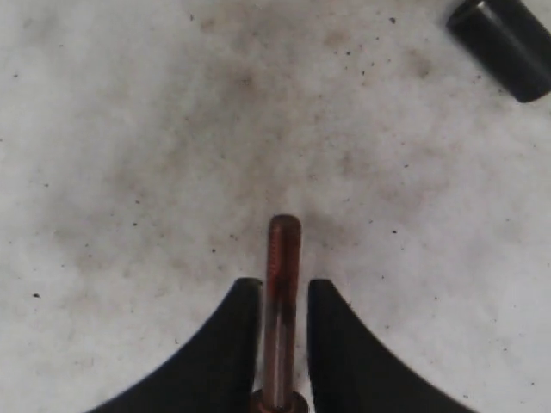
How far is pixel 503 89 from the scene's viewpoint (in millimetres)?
137

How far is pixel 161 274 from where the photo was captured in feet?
0.46

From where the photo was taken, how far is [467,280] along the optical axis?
148mm

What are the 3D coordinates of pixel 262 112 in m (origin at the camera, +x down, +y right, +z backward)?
(-0.024, -0.004, -0.133)

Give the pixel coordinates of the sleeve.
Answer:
[504, 43]

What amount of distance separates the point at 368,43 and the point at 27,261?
0.13 m

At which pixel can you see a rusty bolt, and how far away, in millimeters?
[284, 240], 122 millimeters

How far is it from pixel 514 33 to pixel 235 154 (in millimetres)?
87

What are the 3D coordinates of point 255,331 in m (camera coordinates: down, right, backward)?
(0.033, -0.005, -0.097)

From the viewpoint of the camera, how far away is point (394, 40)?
13.2 cm

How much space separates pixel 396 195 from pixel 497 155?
0.04 m

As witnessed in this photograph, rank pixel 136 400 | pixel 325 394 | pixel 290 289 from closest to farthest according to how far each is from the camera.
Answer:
pixel 136 400, pixel 325 394, pixel 290 289

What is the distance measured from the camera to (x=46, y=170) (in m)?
0.13

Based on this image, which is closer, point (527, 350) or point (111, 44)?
point (111, 44)

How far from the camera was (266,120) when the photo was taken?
0.13 meters

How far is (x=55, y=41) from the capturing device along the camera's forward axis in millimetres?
124

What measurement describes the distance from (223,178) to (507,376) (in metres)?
0.13

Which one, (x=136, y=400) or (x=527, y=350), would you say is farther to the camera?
(x=527, y=350)

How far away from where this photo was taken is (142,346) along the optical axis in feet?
0.47
